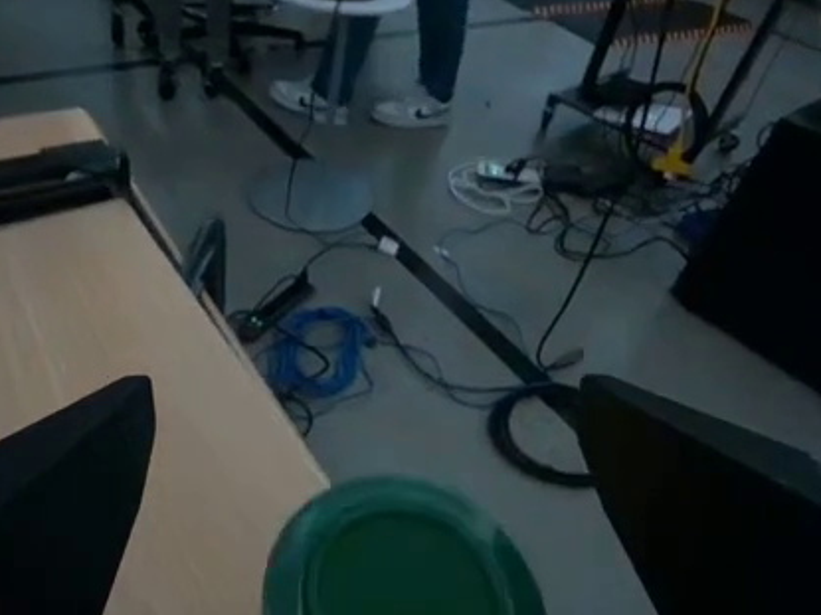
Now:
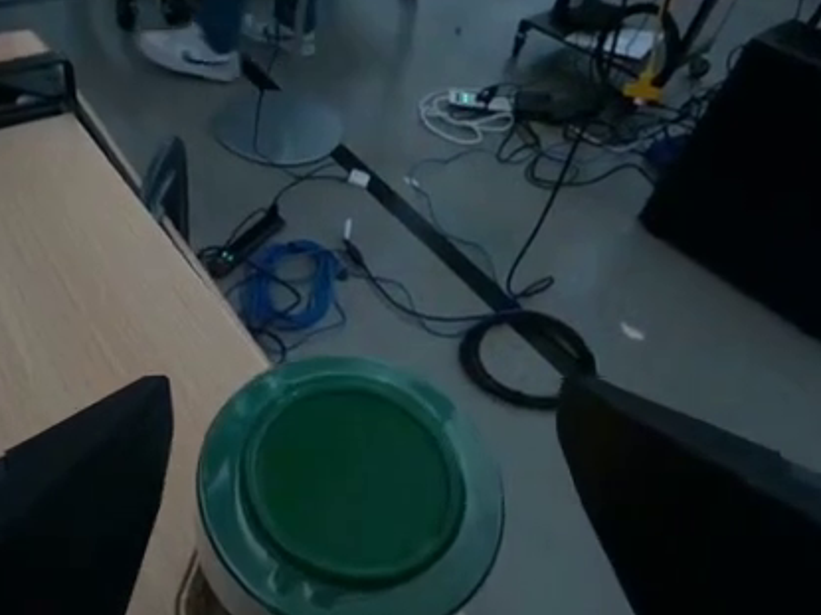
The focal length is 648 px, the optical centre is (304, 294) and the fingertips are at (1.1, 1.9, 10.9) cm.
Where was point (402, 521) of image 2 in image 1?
out of view
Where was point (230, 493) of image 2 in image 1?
[290, 611]
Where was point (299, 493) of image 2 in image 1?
[354, 613]
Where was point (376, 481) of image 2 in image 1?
[426, 603]
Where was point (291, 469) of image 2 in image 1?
[346, 589]
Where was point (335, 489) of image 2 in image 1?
[387, 610]
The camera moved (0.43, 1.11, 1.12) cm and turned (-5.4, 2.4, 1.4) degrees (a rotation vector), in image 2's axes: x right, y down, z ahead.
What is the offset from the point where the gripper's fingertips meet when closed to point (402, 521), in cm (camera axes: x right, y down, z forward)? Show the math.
Same point in image 1: out of view, so can't triangulate
Depth ≈ 9.0 cm
Right of the camera = (x - centre x) · depth / focal length = (402 - 304) · 9.0 / 648 = 1.4 cm
Down from the camera = (y - centre y) · depth / focal length = (521 - 294) · 9.0 / 648 = 3.2 cm
From the fingertips = (right, down, depth) - fingertips = (1.4, 3.2, 9.0) - (1.1, 1.9, 10.9) = (0.3, 1.3, -1.9) cm
If I closed now, would that point be between the fingertips? yes
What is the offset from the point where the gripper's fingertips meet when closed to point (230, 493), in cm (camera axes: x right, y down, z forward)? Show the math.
Same point in image 1: (290, 611)
Lens distortion: small
Without the rotation = (290, 611) rotated by (5.4, -2.4, -1.4) degrees = (271, 539)
Disparity in y = 539 - 493 = 46 px
Pixels from centre = 539 - 294 = 245 px
Depth = (focal length · move down - pixels from centre · move ahead) / disparity = (648 · 1.11 - 245 · 1.12) / 46 = (719.28 - 274.4) / 46 = 444.88 / 46 = 9.7 cm
Right of the camera = (x - centre x) · depth / focal length = (230 - 304) · 9.7 / 648 = -1.1 cm
Down from the camera = (y - centre y) · depth / focal length = (493 - 294) · 9.7 / 648 = 3.0 cm
From the fingertips = (right, down, depth) - fingertips = (-1.1, 3.0, 9.7) - (1.1, 1.9, 10.9) = (-2.2, 1.1, -1.2) cm
If I closed now, would that point be between the fingertips? maybe
